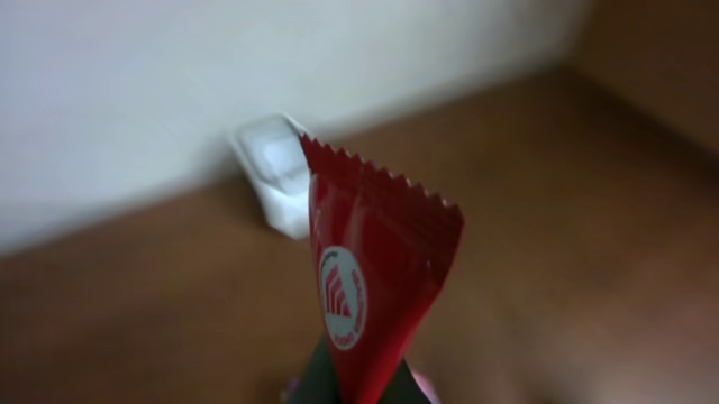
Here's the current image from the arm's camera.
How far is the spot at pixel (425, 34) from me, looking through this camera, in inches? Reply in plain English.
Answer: The spot at pixel (425, 34) lies at roughly 22.0 in from the camera.
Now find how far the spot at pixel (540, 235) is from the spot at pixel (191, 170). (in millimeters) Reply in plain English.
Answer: distance from the spot at pixel (191, 170) to the spot at pixel (540, 235) is roughly 508 mm
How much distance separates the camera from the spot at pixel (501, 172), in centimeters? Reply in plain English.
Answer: Looking through the camera, the spot at pixel (501, 172) is about 60.9 cm away.
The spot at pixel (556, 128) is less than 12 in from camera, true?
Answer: no
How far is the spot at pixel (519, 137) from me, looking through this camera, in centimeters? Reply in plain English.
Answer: The depth of the spot at pixel (519, 137) is 67.3 cm.
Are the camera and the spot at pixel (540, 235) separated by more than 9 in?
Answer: yes
